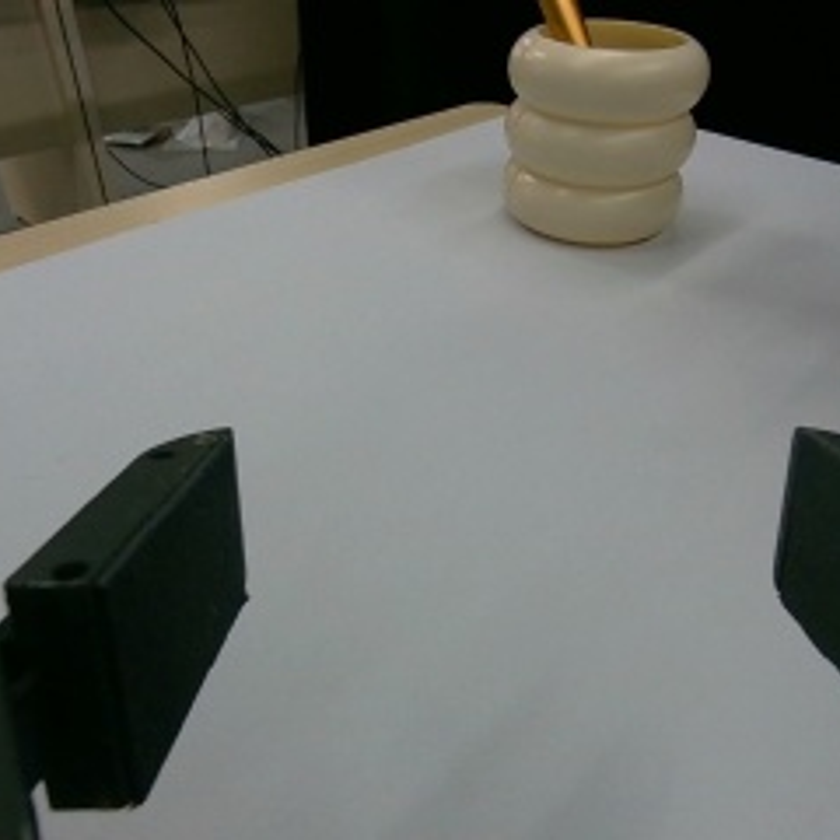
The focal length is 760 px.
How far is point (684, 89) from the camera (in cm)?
37.8
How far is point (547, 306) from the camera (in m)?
0.371
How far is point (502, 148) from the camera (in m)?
0.566
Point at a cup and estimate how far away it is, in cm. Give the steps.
Position in the image: (596, 124)
Edges: (505, 125), (693, 137)
Size in pixels = sqrt((693 - 505)**2 + (137 - 125)**2) = 188 px
Actual size ~ 10.0 cm
Depth = focal length * actual size / size in pixels = 760 * 10.0 / 188 = 40.4 cm
